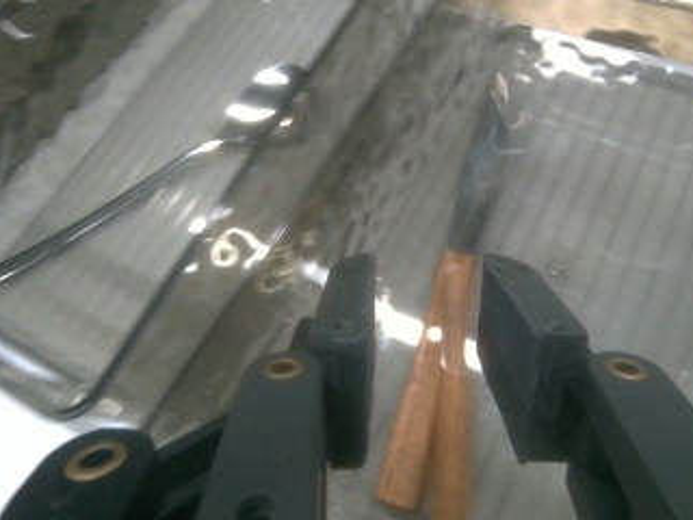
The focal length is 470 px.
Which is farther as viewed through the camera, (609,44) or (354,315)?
(609,44)

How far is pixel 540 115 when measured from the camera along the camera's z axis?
0.224 metres

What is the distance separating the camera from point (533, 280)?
8.5 cm

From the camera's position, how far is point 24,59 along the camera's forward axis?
0.824ft

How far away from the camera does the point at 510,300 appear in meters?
0.080

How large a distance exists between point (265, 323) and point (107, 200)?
152mm

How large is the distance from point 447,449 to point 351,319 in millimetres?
115

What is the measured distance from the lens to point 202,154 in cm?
25.5

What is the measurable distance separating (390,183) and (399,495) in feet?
0.420

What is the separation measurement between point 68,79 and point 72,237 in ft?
0.308

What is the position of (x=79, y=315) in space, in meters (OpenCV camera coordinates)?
(-0.124, 0.026, 0.229)

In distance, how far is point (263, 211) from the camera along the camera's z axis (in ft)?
0.480

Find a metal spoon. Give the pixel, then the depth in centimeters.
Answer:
[98, 217], 25.0 centimeters

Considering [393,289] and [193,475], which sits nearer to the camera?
[193,475]

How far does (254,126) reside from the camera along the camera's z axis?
0.251 m

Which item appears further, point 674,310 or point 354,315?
point 674,310

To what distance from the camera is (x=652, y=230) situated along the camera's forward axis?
0.625 feet

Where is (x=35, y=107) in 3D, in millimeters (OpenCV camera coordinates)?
(-165, -82, 265)
